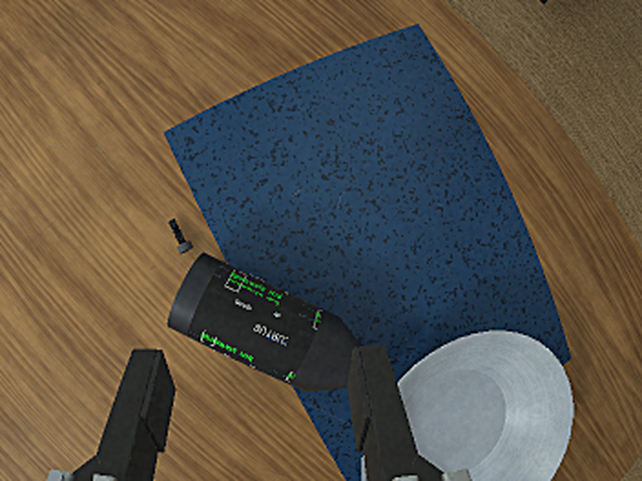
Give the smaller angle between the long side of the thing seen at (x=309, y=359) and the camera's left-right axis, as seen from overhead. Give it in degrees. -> 26 deg
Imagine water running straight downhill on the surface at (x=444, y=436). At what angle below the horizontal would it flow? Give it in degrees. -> 0 deg
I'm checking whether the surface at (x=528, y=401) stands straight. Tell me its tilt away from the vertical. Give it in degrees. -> 44 deg
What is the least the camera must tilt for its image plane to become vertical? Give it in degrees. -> 83 deg
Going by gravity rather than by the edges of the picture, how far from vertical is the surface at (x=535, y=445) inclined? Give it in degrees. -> 40 deg
